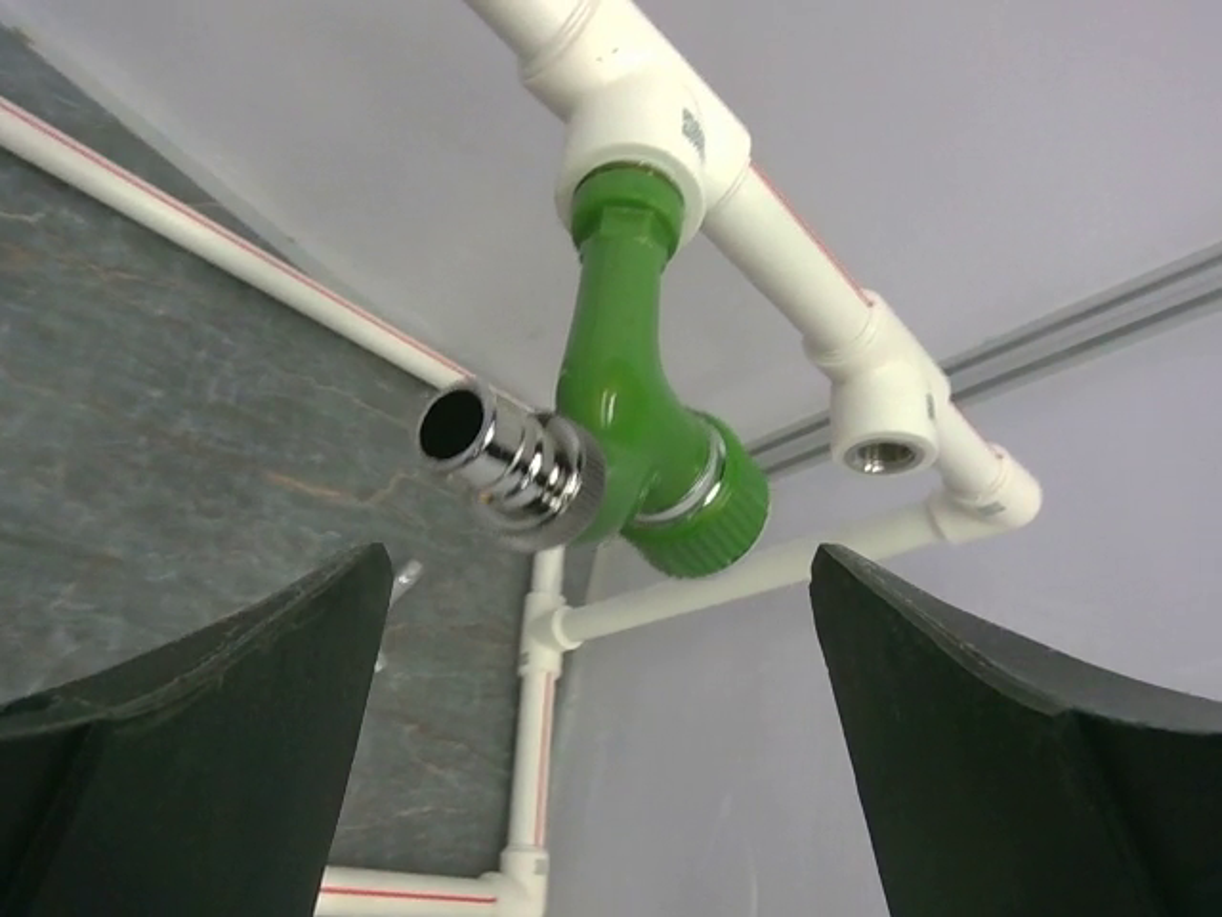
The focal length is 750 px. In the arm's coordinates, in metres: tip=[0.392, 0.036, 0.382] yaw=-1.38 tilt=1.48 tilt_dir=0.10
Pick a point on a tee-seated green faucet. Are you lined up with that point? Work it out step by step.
Tee-seated green faucet: at (631, 463)
Spot straight below the gripper: (48, 788)
Offset right in the picture ≈ -0.009 m, after correcting for the viewing angle (in raw pixels, the point is right of the landing spot)
Offset up in the picture ≈ 0.012 m
Picture right, in the arm's axes = (cos(yaw), sin(yaw)) = (cos(-1.38), sin(-1.38)) = (0.190, -0.982)
Picture up, in the arm's axes = (-sin(yaw), cos(yaw)) = (0.982, 0.190)
Move = offset right × picture right + offset up × picture up = -0.009 × (0.190, -0.982) + 0.012 × (0.982, 0.190) = (0.010, 0.011) m
New position = tip + move = (0.392, 0.036) + (0.010, 0.011) = (0.402, 0.047) m
Length of the move = √(0.010² + 0.011²) = 0.015 m
Lined up (within 0.02 m)? 0.015 < 0.02, so yes
